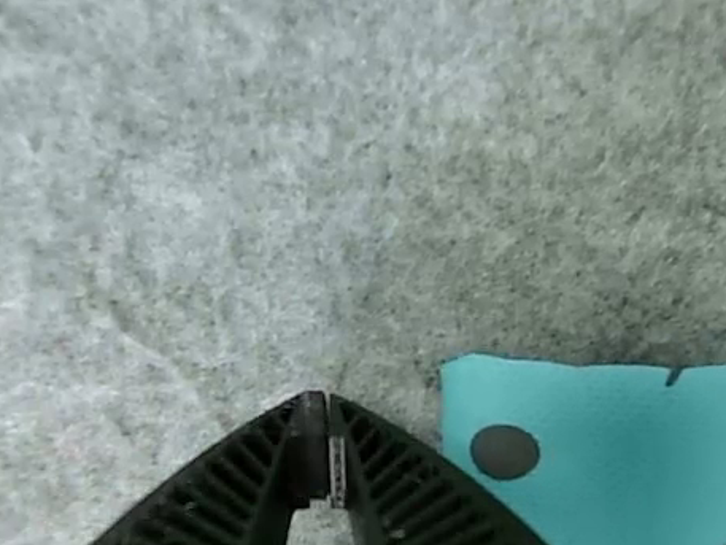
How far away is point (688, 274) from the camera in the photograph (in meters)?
0.129

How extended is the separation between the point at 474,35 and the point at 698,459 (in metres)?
0.079

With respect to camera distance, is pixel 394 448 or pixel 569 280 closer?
pixel 394 448

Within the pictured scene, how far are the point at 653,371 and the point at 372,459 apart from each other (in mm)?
50

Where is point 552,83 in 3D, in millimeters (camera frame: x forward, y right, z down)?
(122, 31, -31)

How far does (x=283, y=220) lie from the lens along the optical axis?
0.124 meters

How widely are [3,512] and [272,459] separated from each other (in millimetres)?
62

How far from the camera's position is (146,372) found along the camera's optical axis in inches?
5.06

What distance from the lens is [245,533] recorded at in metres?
0.091

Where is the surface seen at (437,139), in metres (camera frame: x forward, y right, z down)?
(0.123, 0.013, -0.022)

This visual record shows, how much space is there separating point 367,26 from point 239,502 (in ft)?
0.250

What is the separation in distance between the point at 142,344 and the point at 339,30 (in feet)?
0.207

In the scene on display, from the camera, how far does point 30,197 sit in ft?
0.398

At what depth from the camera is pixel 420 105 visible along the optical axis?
0.399ft

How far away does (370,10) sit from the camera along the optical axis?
0.118m

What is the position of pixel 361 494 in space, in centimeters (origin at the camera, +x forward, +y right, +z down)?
(9.8, 0.0, 3.0)

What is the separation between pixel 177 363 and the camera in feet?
0.422

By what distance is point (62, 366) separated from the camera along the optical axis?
128mm

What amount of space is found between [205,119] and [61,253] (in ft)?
0.111

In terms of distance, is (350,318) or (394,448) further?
(350,318)
